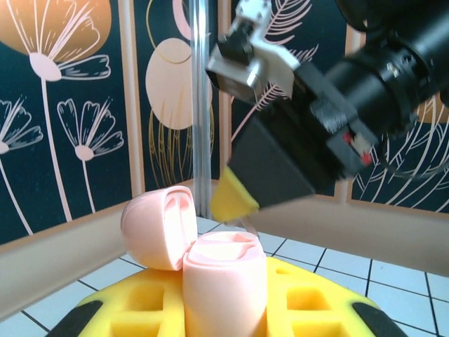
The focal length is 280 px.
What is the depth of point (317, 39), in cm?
67.3
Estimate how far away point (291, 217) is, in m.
0.79
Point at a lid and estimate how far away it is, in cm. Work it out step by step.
Location: (159, 228)
Edges: (153, 191), (166, 270)
Apparent size = √((166 − 153)² + (270 − 191)²) = 80 px
True size ≈ 2.1 cm
Depth = focal length × true size / apparent size = 280 × 2.1 / 80 = 7.3 cm
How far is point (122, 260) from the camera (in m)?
0.62
